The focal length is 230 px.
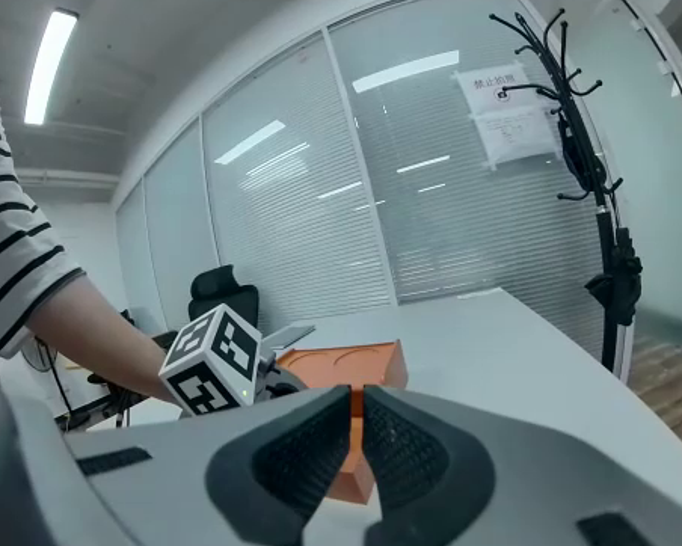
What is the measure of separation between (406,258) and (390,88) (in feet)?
2.765

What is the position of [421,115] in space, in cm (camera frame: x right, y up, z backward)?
(36.2, 72.0, -87.5)

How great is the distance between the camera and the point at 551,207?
2.349 feet

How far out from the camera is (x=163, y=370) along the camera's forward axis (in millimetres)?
163

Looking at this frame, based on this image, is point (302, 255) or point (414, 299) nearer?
point (414, 299)

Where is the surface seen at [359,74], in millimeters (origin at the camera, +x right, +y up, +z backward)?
(88, 1026, -949)

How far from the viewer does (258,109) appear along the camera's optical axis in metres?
1.201

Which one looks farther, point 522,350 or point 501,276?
point 501,276

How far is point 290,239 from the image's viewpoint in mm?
1207

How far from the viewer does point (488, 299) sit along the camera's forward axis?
738 millimetres

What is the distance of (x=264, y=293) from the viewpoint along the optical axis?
1325 mm

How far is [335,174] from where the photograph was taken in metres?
1.061

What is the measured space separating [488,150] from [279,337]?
1186 mm

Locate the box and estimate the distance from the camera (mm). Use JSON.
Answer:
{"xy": [358, 373], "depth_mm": 339}

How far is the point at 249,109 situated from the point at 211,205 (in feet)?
2.269

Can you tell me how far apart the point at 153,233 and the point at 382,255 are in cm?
217.9

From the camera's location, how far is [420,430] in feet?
0.203

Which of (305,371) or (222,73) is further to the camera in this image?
(222,73)
